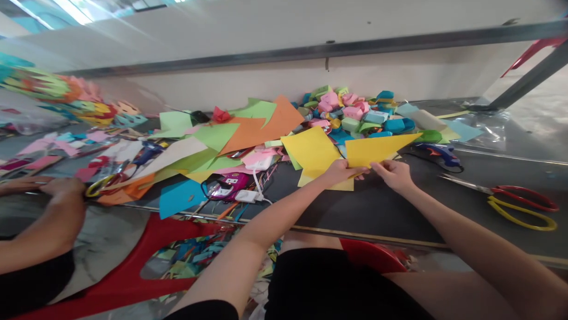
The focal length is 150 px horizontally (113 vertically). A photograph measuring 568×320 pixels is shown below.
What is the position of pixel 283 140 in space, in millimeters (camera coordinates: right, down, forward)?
(3, -81, 470)

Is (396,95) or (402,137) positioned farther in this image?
(396,95)

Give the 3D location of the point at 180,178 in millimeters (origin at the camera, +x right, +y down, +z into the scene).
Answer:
(-327, 79, 557)

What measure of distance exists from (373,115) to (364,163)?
0.786ft

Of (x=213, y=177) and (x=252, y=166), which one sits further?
(x=213, y=177)

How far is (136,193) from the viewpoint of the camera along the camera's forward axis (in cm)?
55.3

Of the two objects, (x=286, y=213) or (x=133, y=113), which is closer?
(x=286, y=213)

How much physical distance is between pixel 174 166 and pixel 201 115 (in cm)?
37.0

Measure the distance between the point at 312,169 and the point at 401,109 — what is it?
0.507 metres

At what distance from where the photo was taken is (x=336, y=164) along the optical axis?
352 millimetres

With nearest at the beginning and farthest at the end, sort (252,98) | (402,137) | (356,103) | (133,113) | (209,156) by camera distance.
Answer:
(402,137) < (356,103) < (209,156) < (252,98) < (133,113)

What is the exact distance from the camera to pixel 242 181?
44.7 centimetres

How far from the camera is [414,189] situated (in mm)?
262

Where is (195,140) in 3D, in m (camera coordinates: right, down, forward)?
(-0.340, -0.100, 0.668)

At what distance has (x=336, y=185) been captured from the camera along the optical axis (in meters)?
0.342

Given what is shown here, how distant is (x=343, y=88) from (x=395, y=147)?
1.393 feet

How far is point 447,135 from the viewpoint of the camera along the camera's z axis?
0.380 meters

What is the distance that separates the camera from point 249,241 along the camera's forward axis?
271 millimetres

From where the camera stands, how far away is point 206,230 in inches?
41.85

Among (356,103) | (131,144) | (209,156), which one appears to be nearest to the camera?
(356,103)

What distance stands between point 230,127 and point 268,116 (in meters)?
0.170

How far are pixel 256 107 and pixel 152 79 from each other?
0.475 metres

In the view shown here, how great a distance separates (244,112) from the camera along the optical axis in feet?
2.377
